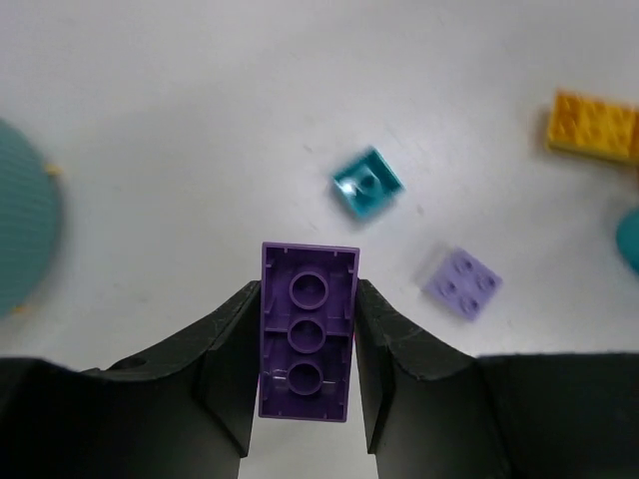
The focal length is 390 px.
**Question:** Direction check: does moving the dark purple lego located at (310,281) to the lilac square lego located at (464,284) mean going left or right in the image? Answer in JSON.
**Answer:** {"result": "right"}

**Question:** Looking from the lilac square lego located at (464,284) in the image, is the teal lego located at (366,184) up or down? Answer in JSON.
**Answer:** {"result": "up"}

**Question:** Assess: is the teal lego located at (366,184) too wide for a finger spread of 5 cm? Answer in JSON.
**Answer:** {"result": false}

